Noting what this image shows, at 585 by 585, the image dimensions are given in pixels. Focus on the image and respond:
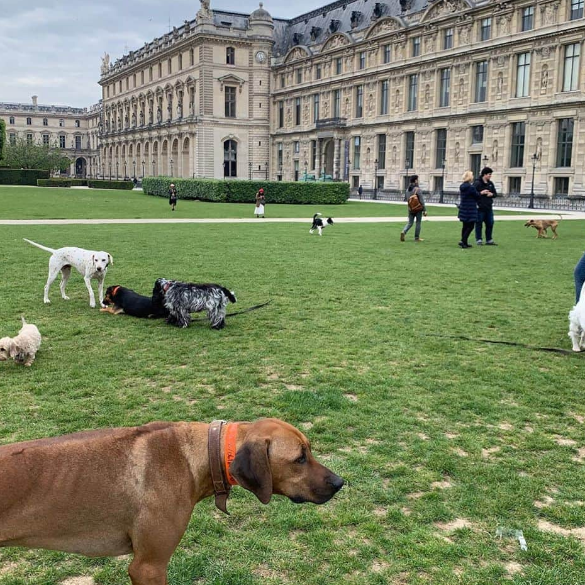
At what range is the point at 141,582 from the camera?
2361 millimetres

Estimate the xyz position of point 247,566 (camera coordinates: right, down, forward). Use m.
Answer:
(-0.22, 1.35, 3.06)

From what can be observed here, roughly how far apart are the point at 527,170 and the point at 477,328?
43793 millimetres

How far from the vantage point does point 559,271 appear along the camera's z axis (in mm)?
12699

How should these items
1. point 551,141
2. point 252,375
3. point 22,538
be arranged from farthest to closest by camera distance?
1. point 551,141
2. point 252,375
3. point 22,538

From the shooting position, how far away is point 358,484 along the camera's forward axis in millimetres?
3868

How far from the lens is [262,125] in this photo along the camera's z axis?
77.0 m

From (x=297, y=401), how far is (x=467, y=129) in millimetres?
51399

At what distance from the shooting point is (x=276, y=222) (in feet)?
83.4

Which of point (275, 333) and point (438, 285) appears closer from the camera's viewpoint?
point (275, 333)

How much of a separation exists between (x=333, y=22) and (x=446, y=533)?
73202mm

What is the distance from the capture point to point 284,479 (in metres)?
2.51

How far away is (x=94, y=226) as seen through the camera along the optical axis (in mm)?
20947

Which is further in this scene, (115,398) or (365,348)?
(365,348)

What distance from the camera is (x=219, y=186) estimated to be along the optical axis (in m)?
41.0

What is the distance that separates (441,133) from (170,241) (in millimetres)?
43628

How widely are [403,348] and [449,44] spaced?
174 feet

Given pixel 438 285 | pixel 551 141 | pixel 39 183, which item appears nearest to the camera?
pixel 438 285

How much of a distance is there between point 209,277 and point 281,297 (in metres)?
2.03

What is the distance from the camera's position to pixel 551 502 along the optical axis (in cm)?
369

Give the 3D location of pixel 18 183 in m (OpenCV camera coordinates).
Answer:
(-26.04, -10.38, 58.67)

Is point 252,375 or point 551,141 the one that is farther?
point 551,141

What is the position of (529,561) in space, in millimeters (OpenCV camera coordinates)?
(1199, 1361, 3126)
